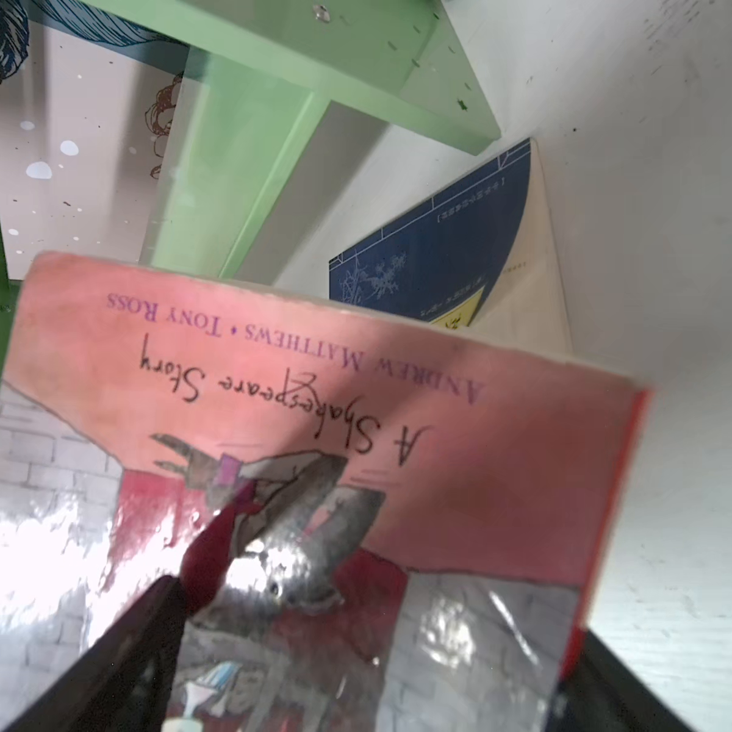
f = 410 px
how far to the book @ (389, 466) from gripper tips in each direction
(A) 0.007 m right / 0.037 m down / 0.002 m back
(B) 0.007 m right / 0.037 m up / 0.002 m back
(B)

